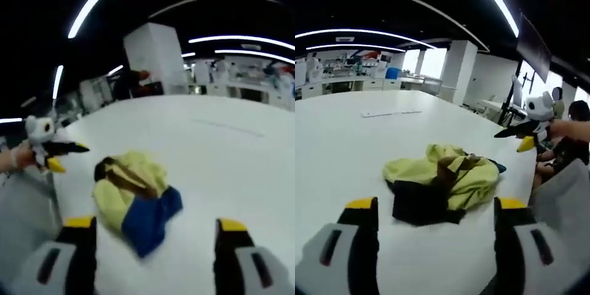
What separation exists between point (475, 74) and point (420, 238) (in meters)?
5.867

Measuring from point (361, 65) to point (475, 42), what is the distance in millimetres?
4986

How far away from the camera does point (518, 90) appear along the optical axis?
33.67 inches

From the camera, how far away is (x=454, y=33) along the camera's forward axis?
3.227 m

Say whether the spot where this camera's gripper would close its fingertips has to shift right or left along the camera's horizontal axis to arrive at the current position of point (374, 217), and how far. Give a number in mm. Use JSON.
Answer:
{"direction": "left", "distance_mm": 43}

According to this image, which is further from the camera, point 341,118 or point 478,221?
point 341,118

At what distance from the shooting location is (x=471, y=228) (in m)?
0.179

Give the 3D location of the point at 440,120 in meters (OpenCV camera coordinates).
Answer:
(-0.009, -0.120, 0.575)

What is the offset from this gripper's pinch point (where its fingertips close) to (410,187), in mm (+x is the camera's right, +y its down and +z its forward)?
(-35, 9, 48)

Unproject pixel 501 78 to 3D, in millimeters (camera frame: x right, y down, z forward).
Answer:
(2394, -2677, 4231)

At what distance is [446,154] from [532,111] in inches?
10.57

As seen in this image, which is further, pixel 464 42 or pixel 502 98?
pixel 502 98

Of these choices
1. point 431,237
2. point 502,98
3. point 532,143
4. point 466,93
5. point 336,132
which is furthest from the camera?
point 466,93

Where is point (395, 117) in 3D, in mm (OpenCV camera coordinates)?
(-189, -122, 488)

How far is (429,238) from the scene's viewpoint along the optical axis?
0.153 meters

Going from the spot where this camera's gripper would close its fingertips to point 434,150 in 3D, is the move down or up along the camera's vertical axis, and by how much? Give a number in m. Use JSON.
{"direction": "up", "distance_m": 0.041}

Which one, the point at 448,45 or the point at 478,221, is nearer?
the point at 478,221

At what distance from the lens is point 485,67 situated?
4447 mm

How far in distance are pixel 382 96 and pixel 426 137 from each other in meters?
0.548

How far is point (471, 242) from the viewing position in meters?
0.157

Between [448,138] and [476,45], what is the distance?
5346mm

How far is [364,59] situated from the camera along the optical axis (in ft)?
13.863

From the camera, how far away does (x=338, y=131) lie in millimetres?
299

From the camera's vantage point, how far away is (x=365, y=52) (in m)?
4.337

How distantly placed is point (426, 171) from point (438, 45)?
21.566 feet

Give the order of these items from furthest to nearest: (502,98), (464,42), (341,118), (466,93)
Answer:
(466,93) > (502,98) > (464,42) > (341,118)

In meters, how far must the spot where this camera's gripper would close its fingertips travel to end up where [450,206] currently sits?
0.081
